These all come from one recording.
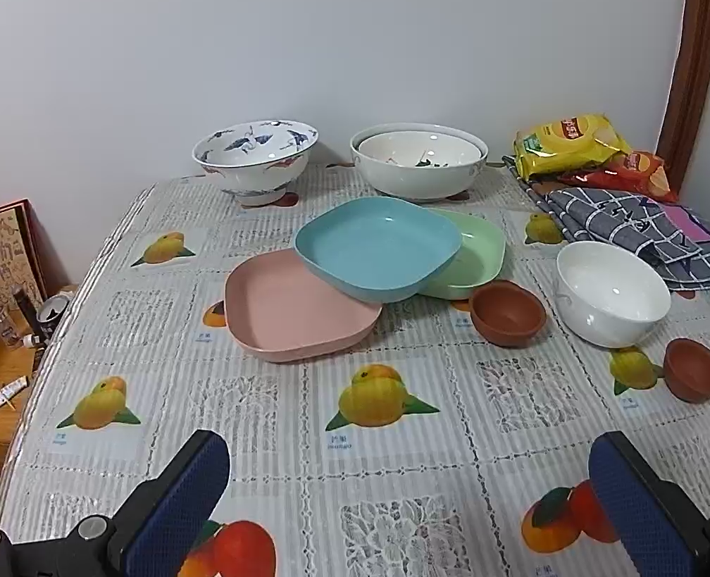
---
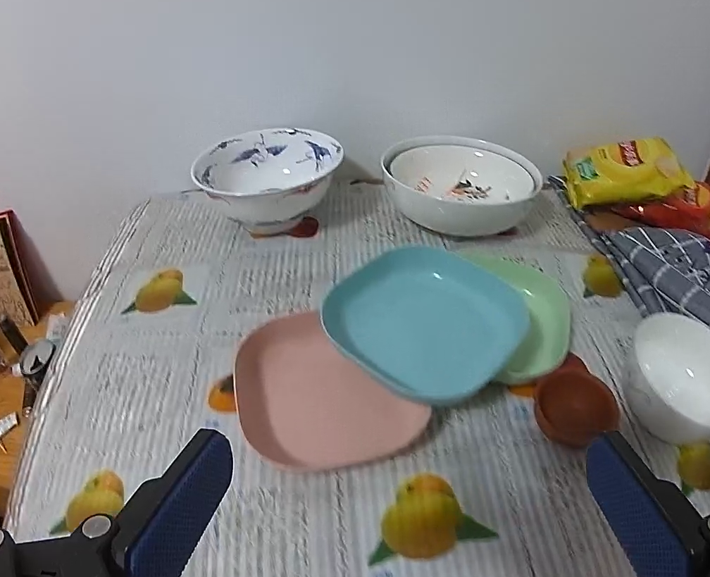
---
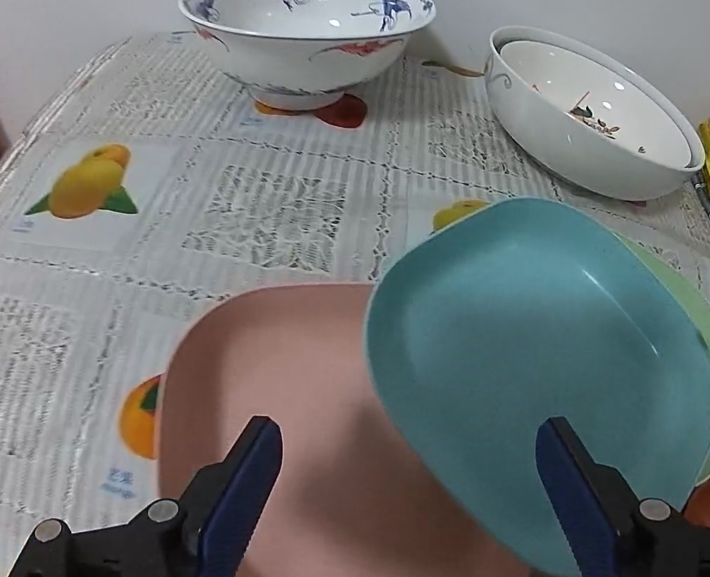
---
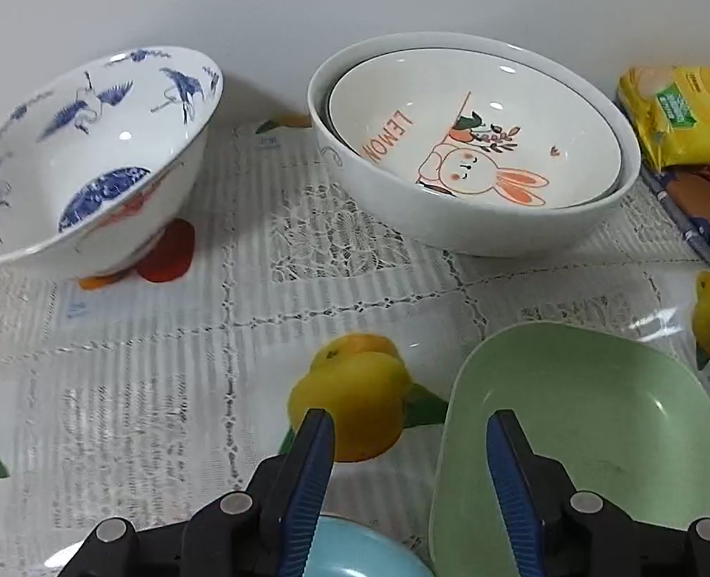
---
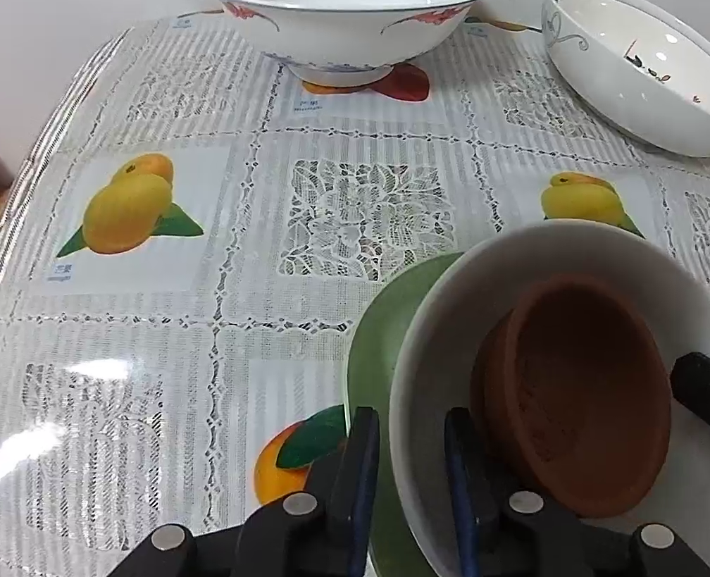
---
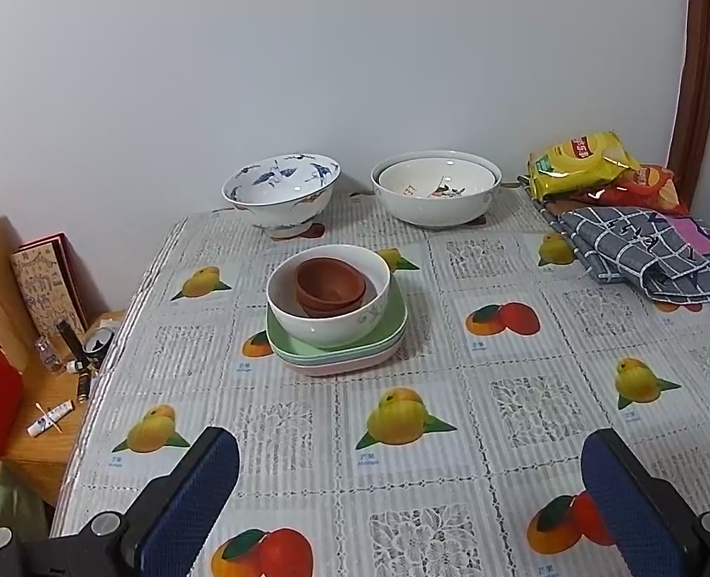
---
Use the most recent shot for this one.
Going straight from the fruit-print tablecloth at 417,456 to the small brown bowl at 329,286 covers 19.9 centimetres.
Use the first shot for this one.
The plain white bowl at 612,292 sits 39.3 centimetres from the camera.
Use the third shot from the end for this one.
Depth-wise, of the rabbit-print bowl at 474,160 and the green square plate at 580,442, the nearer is the green square plate.
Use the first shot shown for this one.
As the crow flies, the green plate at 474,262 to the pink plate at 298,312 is 20.0 centimetres.
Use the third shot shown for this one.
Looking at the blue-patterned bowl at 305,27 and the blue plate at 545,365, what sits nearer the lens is the blue plate.
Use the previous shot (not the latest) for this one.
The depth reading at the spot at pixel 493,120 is 24.8 centimetres.
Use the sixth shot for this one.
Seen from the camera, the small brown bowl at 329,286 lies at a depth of 45.5 centimetres.
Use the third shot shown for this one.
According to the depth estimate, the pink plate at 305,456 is 16.6 centimetres from the camera.
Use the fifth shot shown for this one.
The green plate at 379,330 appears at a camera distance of 13.7 centimetres.
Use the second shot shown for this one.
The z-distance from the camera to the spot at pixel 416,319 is 35.3 centimetres.
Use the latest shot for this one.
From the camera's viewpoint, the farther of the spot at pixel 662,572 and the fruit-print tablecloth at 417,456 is the fruit-print tablecloth at 417,456.
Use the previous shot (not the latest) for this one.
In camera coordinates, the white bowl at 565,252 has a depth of 12.1 centimetres.
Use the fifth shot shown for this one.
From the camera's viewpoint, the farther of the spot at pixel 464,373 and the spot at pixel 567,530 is the spot at pixel 464,373.
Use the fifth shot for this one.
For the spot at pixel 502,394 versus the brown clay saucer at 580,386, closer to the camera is the spot at pixel 502,394.
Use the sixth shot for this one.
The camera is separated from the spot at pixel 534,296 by 48.6 centimetres.
